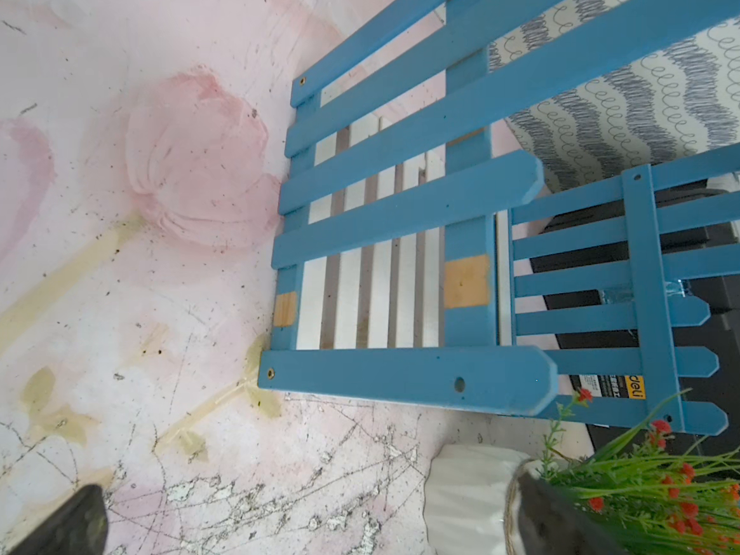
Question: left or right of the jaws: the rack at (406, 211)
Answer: Right.

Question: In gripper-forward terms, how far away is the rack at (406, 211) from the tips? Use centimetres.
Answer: 12.8 centimetres.

